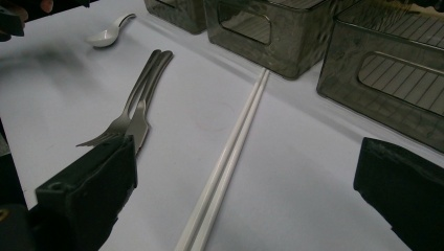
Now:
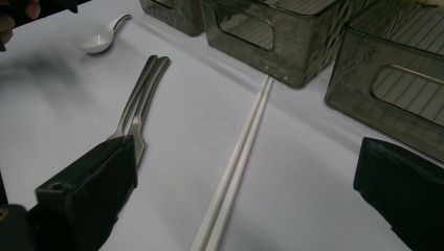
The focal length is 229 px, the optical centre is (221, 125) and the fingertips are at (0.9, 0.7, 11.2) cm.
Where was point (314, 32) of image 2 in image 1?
[307, 26]
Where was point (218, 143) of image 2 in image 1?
[217, 126]
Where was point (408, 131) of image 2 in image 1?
[393, 115]
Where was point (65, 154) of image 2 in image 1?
[73, 134]
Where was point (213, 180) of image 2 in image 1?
[211, 158]
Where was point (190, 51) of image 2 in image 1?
[191, 47]
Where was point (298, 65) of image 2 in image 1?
[293, 57]
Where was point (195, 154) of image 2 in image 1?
[196, 134]
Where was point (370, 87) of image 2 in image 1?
[356, 74]
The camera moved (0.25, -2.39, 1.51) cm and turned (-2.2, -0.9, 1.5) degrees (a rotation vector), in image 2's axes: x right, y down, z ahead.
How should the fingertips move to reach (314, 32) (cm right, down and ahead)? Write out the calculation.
Same point in image 1: (307, 26)
Lens distortion: small
With the camera's turn undone = (307, 26) rotated by (2.2, 0.9, -1.5) degrees = (310, 12)
Shift in y = 12 - 32 = -20 px
Pixels from centre = 12 - 125 = -113 px
Depth = (focal length · move down - pixels from centre · move ahead) / shift = (229 · (-2.39) - (-113) · 1.51) / (-20) = (-547.31 - (-170.63)) / (-20) = -376.68 / (-20) = 18.8 cm
Right of the camera = (x - centre x) · depth / focal length = (314 - 221) · 18.8 / 229 = 7.6 cm
Down from the camera = (y - centre y) · depth / focal length = (32 - 125) · 18.8 / 229 = -7.6 cm
Offset = (right, down, depth) - fingertips = (7.6, -7.6, 18.8) - (0.9, 0.7, 11.2) = (6.7, -8.3, 7.6) cm
Is that point where the fingertips would close? no
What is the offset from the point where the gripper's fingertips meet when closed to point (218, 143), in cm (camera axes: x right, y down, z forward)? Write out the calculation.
Same point in image 1: (217, 126)
Lens distortion: small
With the camera's turn undone = (217, 126) rotated by (2.2, 0.9, -1.5) degrees = (221, 117)
Shift in y = 117 - 143 = -26 px
Pixels from centre = 117 - 125 = -8 px
Depth = (focal length · move down - pixels from centre · move ahead) / shift = (229 · (-2.39) - (-8) · 1.51) / (-26) = (-547.31 - (-12.08)) / (-26) = -535.23 / (-26) = 20.6 cm
Right of the camera = (x - centre x) · depth / focal length = (218 - 221) · 20.6 / 229 = -0.3 cm
Down from the camera = (y - centre y) · depth / focal length = (143 - 125) · 20.6 / 229 = 1.6 cm
Offset = (right, down, depth) - fingertips = (-0.3, 1.6, 20.6) - (0.9, 0.7, 11.2) = (-1.2, 0.9, 9.4) cm
Is that point where the fingertips would close? no
